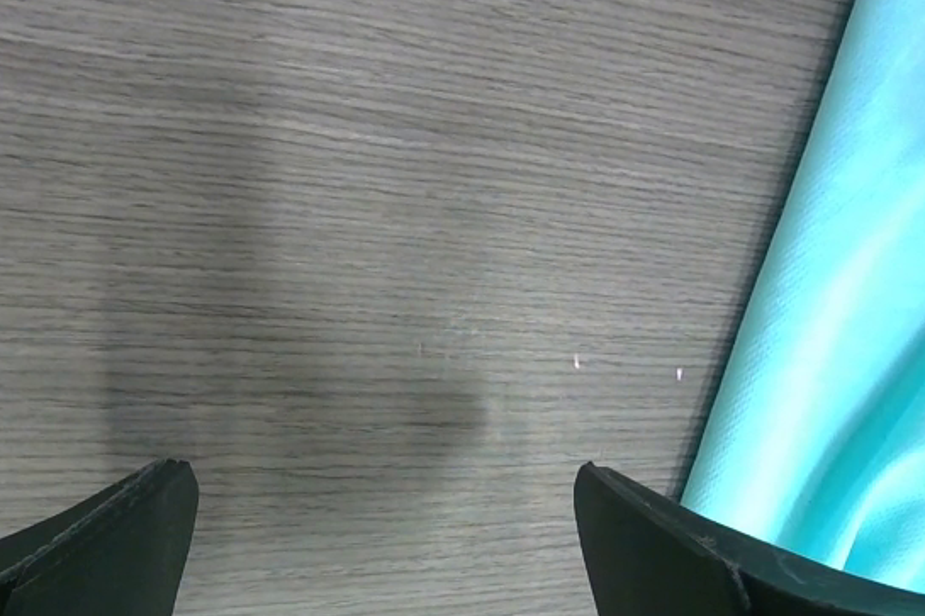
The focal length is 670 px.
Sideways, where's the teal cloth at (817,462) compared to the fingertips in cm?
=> 13.1 cm to the right
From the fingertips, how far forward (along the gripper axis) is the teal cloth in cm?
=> 3.2 cm
